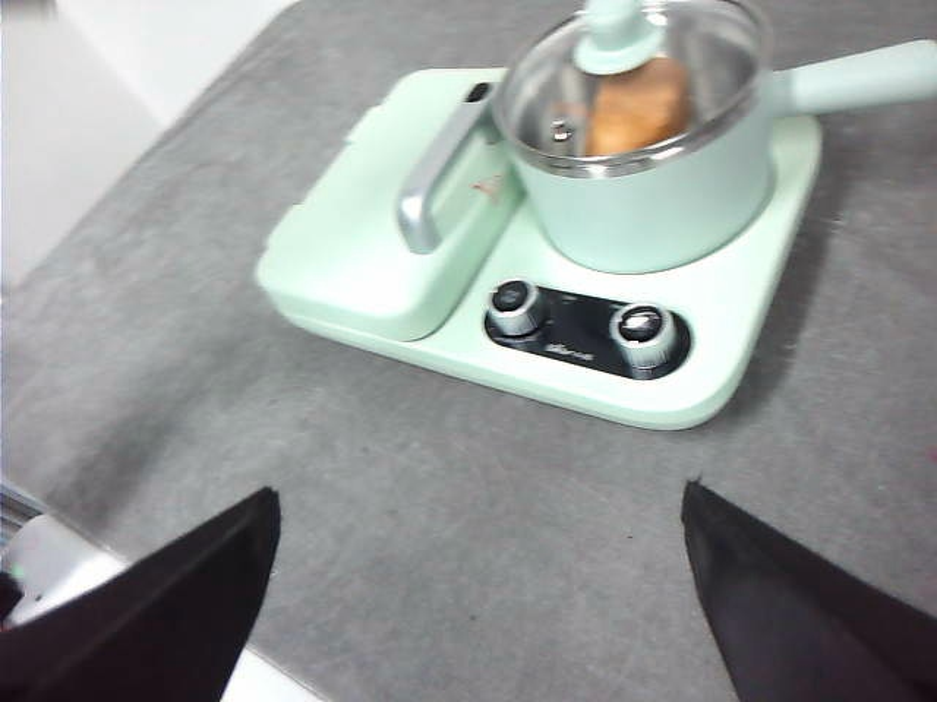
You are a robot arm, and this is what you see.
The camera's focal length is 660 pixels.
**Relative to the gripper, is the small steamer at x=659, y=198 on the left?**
No.

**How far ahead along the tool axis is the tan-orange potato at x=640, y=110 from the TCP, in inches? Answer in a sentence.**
To be level with the tan-orange potato at x=640, y=110, the gripper must still advance 11.4 in.

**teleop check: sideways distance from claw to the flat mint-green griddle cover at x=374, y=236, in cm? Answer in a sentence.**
The TCP must translate sideways to align with the flat mint-green griddle cover at x=374, y=236, by 7.5 cm left.

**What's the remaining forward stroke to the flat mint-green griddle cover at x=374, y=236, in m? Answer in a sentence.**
The forward offset of the flat mint-green griddle cover at x=374, y=236 from the gripper's fingertips along the approach axis is 0.361 m.

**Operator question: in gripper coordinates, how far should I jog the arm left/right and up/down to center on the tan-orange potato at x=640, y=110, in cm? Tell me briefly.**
Shift 8.9 cm right and 6.3 cm up.

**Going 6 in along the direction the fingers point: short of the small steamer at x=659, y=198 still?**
Yes.

